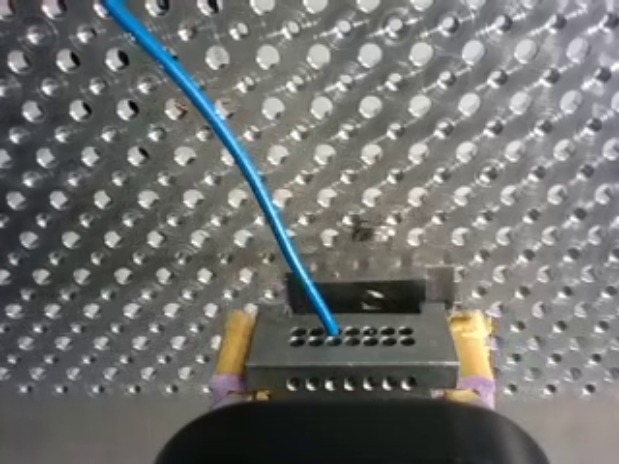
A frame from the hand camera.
Query: What's the z-distance of point (229, 215) from the camera?
Result: About 29.1 cm.
Query: What's the z-distance of point (484, 261) from the camera?
Result: About 29.1 cm.
Query: What's the z-distance of point (113, 360) from the camera?
Result: About 33.7 cm.
